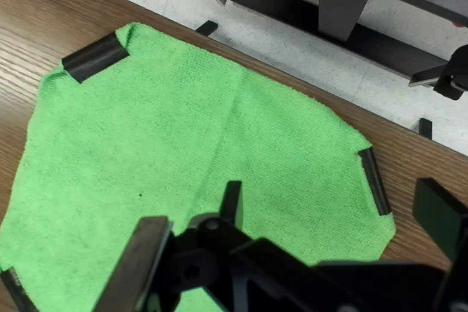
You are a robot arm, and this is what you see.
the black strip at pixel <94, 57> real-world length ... 4.7 cm.
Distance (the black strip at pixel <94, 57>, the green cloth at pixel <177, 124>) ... 8.0 cm.
